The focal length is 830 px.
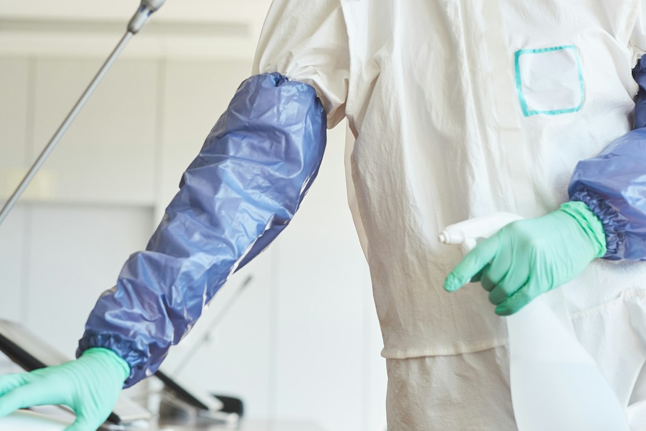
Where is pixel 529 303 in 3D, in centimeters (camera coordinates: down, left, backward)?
(9, -22, -92)

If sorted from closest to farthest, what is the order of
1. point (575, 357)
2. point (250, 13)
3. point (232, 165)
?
point (575, 357) → point (232, 165) → point (250, 13)

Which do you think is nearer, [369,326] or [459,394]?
[459,394]

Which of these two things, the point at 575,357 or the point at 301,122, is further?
the point at 301,122

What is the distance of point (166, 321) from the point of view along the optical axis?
0.98 m

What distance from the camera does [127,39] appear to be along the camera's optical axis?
1076mm

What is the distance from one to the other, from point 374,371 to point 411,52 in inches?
170

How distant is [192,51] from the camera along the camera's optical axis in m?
5.25

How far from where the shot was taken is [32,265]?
17.3 feet

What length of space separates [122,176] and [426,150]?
4447mm

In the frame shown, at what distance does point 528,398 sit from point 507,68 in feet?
1.33

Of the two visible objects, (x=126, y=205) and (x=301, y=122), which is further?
(x=126, y=205)

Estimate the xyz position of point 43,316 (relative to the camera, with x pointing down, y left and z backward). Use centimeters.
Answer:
(65, 180, -521)

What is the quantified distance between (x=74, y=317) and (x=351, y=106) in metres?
4.48

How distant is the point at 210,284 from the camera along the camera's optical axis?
1022mm

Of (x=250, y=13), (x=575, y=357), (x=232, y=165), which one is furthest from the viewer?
(x=250, y=13)

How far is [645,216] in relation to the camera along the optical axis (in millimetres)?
949

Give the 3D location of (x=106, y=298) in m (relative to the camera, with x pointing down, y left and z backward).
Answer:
(0.10, 0.26, -0.96)

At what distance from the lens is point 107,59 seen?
3.36 ft

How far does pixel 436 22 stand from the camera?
1116 mm

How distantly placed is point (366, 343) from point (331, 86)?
4.27m

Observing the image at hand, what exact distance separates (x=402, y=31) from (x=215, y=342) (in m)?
4.28

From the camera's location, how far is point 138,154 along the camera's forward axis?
17.4 feet
